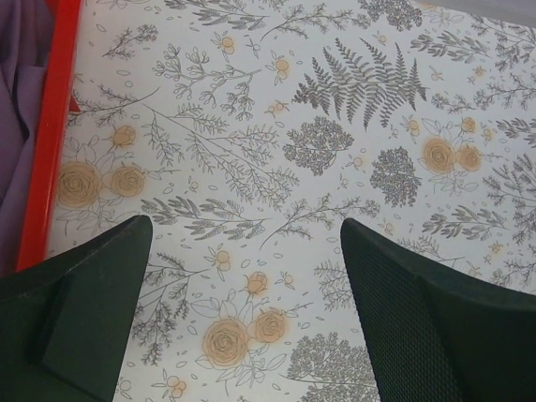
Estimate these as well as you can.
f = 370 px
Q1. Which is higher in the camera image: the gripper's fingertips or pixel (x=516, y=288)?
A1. The gripper's fingertips.

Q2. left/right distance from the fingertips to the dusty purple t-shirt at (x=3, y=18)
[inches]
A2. Left by 6.7 inches.

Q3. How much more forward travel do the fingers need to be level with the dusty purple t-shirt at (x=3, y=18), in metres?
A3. 0.166 metres.

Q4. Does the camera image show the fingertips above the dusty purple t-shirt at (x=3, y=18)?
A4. No.

